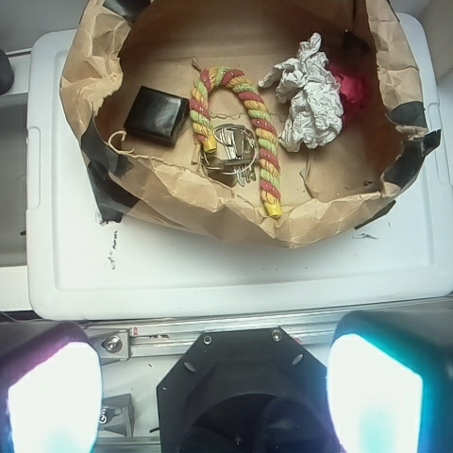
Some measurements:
What's the grasp width for the black box located at x=157, y=114? Reply in plain English. 4.9 centimetres or so.
What's the length of the vector from the white board located at x=246, y=264 to the black box located at x=157, y=114? Reply in plain English. I get 15.8 centimetres.
